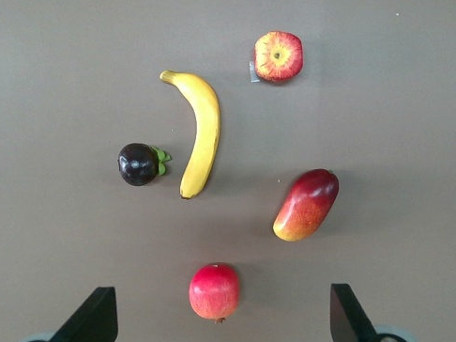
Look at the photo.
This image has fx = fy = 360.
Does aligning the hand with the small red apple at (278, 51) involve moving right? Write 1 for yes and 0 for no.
1
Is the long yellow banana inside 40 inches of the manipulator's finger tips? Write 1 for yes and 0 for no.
1
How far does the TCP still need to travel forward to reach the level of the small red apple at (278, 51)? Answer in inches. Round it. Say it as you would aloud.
thirteen inches
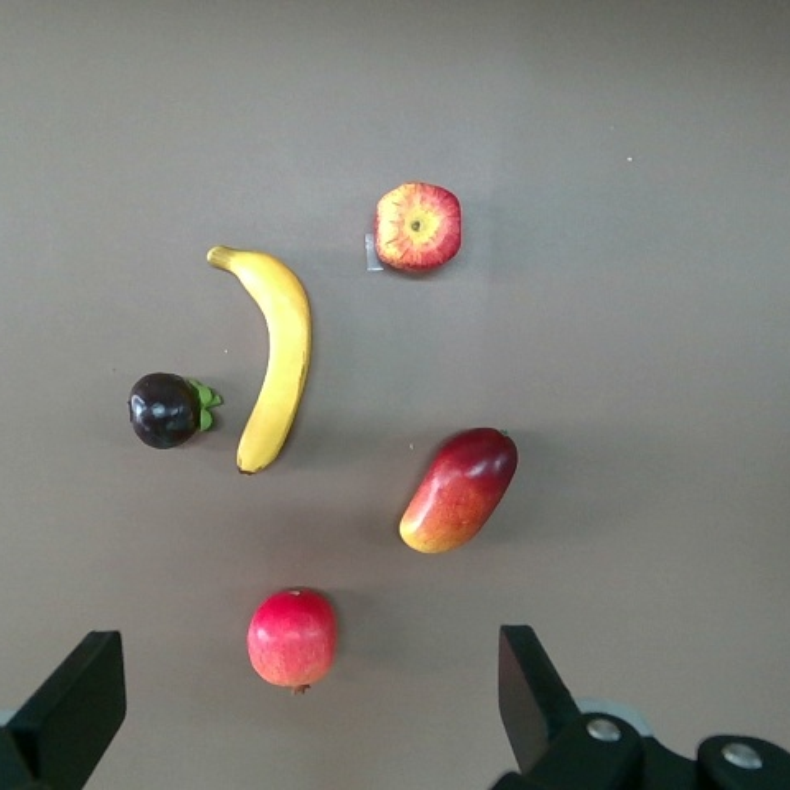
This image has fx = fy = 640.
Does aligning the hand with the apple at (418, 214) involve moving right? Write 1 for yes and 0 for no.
1
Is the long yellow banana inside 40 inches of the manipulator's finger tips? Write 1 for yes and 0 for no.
1
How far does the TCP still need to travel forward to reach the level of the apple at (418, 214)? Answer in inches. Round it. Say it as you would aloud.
thirteen inches
